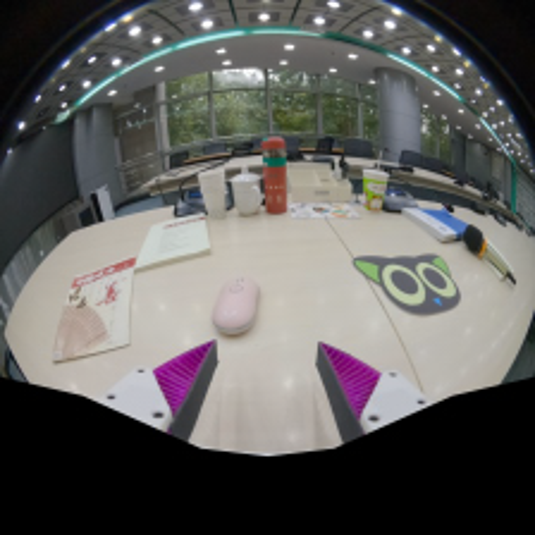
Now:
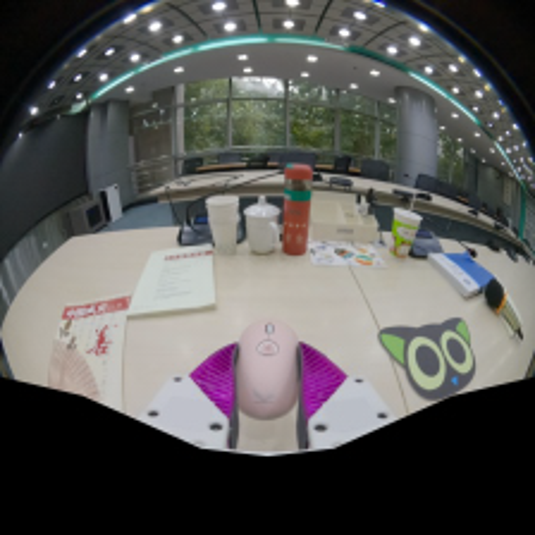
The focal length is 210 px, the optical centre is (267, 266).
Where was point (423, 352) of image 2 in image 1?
[399, 276]
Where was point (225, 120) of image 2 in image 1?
[208, 113]
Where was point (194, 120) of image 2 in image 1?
[177, 116]
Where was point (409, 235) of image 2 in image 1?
[379, 189]
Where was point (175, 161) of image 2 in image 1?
[161, 156]
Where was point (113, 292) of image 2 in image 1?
[119, 258]
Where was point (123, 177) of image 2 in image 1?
[111, 178]
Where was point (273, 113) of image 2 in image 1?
[255, 102]
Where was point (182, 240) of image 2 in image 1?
[178, 213]
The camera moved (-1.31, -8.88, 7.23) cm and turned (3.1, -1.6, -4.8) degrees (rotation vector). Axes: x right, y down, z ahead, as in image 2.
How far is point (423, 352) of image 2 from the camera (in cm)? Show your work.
Same point in image 1: (399, 276)
Lens distortion: too large to triangulate
Depth by eye ≈ 25.3 cm
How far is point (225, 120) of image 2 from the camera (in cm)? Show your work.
Same point in image 1: (208, 113)
Lens distortion: too large to triangulate
Depth by eye ≈ 399.3 cm
